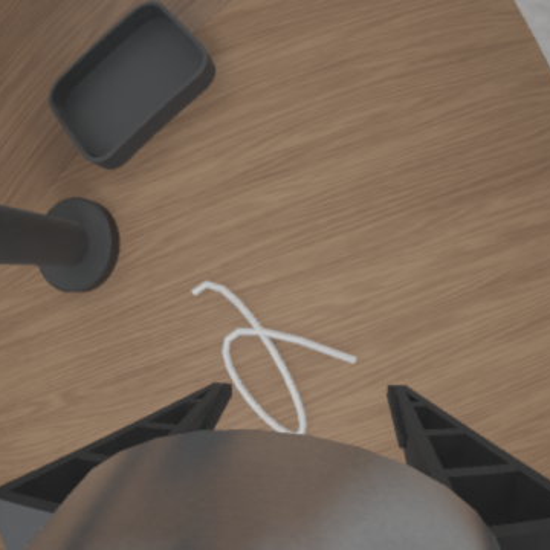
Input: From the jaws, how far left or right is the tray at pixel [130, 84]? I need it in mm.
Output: 194mm to the left to line up with the tray at pixel [130, 84].
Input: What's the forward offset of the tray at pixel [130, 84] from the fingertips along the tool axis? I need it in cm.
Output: Around 26.6cm to go.
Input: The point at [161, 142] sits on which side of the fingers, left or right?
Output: For the point at [161, 142], it's left.
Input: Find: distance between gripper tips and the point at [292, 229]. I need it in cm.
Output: Approximately 24.7cm.
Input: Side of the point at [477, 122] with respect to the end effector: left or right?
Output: Should be right.
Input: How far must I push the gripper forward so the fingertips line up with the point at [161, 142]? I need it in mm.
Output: About 258mm.
